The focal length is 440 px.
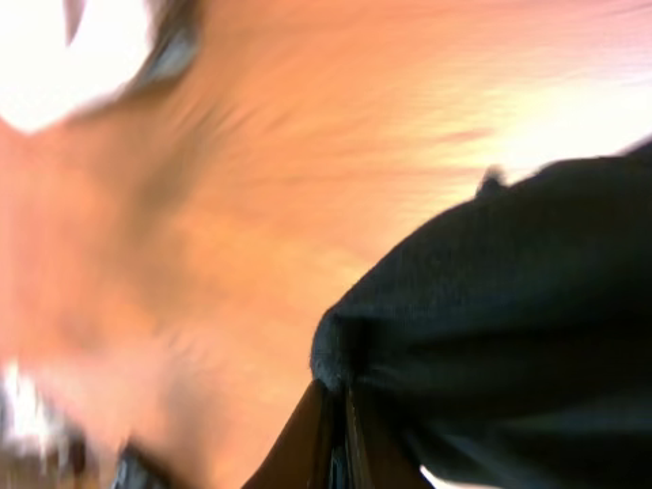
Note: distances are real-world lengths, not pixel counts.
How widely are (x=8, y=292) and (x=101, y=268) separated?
371 mm

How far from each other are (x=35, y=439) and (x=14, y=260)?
0.348 m

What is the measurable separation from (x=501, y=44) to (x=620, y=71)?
80mm

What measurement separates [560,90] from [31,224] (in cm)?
84.8

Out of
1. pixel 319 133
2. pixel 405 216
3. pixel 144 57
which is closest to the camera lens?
pixel 405 216

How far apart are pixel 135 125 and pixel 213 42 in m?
0.174

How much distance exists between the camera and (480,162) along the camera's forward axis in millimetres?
328

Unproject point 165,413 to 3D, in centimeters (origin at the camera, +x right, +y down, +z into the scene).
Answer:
(-21.8, 23.0, 60.4)

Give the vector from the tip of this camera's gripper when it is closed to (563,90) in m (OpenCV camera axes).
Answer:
(0.158, -0.139, 0.196)

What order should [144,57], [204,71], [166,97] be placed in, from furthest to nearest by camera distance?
[166,97] → [204,71] → [144,57]

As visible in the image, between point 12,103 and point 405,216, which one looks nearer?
point 405,216

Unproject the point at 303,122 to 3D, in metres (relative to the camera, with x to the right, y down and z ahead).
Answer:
(-0.021, -0.116, 0.421)

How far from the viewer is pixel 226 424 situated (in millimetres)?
531

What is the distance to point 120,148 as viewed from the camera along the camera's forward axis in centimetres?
60.6

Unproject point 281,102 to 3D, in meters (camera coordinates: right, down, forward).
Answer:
(-0.043, -0.139, 0.433)

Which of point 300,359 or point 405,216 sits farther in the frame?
point 300,359

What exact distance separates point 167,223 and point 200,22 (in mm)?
238

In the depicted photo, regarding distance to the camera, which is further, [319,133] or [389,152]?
[319,133]

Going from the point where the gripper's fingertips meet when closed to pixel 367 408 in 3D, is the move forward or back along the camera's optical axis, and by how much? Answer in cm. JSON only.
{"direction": "back", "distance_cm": 1.9}

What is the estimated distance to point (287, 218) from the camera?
1.456ft

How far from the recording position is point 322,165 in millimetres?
413

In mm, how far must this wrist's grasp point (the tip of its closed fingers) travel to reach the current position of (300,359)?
367

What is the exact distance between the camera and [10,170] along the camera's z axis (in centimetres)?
82.6

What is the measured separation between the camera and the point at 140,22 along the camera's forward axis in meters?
0.424

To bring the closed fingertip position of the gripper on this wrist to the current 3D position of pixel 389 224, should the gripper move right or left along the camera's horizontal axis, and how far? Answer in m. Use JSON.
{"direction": "right", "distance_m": 0.052}

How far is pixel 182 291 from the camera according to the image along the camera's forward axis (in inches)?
21.79

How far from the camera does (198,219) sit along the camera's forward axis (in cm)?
52.3
